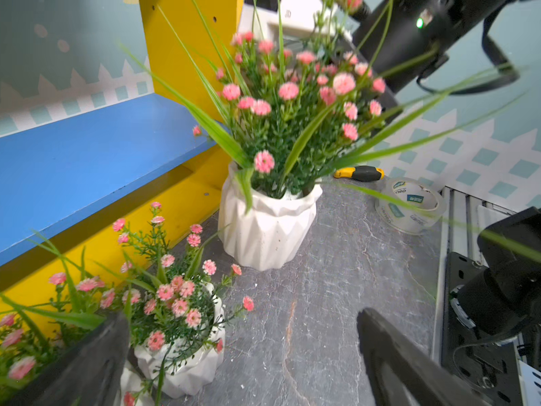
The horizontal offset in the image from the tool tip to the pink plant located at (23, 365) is 11 cm to the left.
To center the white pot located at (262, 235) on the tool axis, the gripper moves 2 cm to the right and 3 cm down.
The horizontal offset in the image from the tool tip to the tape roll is 30 cm to the right.
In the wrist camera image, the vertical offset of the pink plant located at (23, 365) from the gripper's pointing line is 3 cm down.
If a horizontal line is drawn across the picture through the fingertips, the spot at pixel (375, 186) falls above it.
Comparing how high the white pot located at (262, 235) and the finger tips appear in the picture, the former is higher.
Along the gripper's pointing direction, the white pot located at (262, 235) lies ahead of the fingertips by 9 cm.
